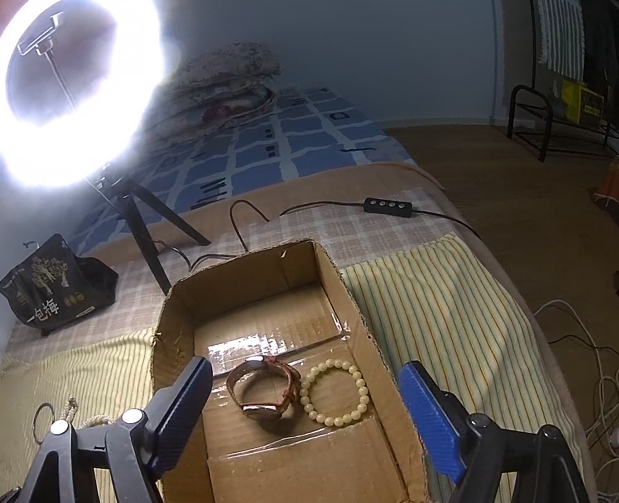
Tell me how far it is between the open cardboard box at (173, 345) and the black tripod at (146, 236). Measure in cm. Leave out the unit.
16.5
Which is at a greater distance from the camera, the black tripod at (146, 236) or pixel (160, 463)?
black tripod at (146, 236)
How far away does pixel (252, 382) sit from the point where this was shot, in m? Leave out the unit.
0.236
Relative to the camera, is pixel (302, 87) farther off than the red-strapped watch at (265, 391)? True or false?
true
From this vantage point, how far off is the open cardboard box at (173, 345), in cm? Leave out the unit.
23.9
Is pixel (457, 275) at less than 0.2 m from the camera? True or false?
false
